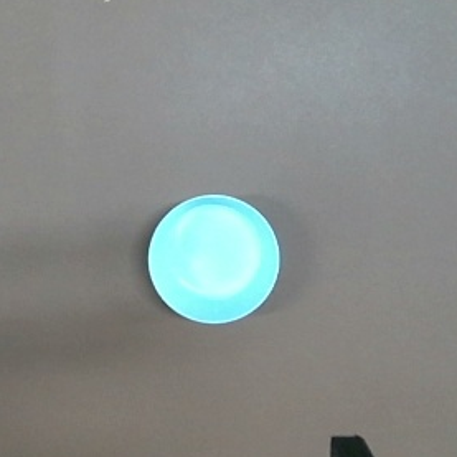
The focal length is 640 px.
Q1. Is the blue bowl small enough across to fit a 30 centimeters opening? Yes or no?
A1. Yes

